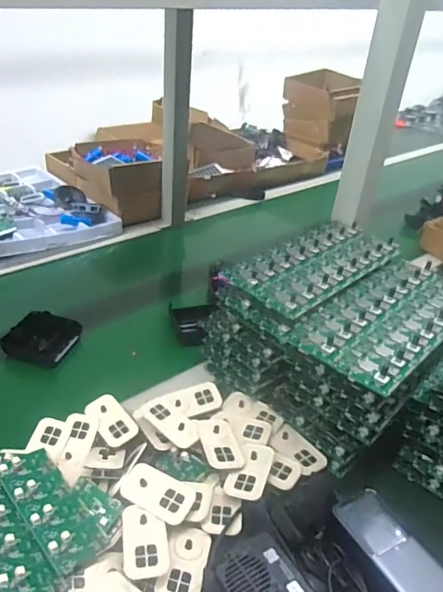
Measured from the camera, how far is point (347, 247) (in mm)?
664

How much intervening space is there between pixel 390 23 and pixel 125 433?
1.894 ft

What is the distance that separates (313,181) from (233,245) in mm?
288

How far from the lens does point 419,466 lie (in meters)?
0.555

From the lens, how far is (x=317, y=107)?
147.0cm

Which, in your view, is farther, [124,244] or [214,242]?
[214,242]

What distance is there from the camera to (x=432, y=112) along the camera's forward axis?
2.302 m

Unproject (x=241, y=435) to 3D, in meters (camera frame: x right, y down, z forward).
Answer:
(0.022, 0.166, 0.564)

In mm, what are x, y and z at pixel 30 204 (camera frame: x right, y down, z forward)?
(-450, -213, 1071)

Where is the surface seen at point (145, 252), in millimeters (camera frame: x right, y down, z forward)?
(-180, -99, 1082)

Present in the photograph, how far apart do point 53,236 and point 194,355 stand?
0.405 metres

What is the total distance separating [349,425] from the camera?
20.51 inches

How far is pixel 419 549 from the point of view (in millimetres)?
435

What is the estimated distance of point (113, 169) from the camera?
38.66 inches

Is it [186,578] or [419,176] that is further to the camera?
[419,176]

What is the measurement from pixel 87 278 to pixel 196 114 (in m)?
0.718

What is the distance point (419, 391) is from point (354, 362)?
95mm

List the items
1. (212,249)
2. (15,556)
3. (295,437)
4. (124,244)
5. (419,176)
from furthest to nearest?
(419,176)
(212,249)
(124,244)
(295,437)
(15,556)

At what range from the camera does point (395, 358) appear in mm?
460

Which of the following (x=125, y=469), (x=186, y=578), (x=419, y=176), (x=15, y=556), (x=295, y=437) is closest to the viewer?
(x=15, y=556)

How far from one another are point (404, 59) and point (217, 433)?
51.2 cm

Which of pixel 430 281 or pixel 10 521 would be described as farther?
pixel 430 281

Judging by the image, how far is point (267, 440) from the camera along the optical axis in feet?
1.837
